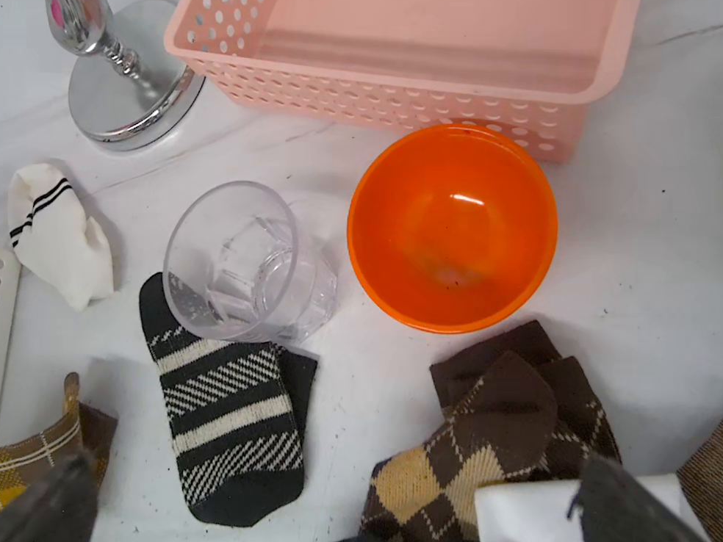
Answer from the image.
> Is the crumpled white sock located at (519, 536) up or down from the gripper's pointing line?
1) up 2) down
2) down
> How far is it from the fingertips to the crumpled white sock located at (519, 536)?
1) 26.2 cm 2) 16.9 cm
2) 16.9 cm
